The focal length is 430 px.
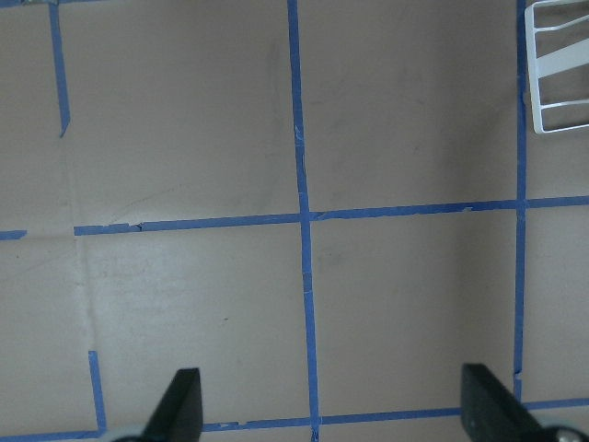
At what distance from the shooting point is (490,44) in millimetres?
445

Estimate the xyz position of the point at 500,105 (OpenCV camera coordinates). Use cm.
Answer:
(21.6, -12.3, 45.3)

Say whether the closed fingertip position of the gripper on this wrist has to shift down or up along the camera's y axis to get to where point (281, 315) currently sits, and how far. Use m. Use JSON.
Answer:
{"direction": "down", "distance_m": 0.048}

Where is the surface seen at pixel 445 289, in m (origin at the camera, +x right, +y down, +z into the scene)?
(0.167, 0.077, 0.478)

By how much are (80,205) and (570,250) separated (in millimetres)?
539

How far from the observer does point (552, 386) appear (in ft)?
1.626

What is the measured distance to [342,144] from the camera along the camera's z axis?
0.455 metres

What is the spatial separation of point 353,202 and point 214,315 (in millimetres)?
199

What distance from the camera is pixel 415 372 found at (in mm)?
490

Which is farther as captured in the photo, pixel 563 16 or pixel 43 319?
pixel 43 319

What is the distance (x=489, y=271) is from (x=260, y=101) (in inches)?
12.25

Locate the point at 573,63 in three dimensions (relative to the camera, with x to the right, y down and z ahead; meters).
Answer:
(0.250, -0.141, 0.383)

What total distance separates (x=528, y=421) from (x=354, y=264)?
362mm

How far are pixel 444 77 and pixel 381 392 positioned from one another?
355 millimetres

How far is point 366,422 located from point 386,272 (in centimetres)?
18.0

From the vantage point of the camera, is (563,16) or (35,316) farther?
(35,316)

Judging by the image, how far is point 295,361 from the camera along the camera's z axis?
0.486m

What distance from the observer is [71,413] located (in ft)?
1.606

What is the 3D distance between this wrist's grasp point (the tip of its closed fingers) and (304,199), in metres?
0.313

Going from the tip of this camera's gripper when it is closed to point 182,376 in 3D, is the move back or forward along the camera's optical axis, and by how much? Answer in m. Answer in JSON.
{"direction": "back", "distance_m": 0.022}

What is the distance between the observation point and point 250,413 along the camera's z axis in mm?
493

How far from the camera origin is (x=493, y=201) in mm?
466

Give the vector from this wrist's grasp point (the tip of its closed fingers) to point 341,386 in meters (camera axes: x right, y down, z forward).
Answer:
(0.040, 0.132, 0.331)

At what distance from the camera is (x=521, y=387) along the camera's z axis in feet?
1.624
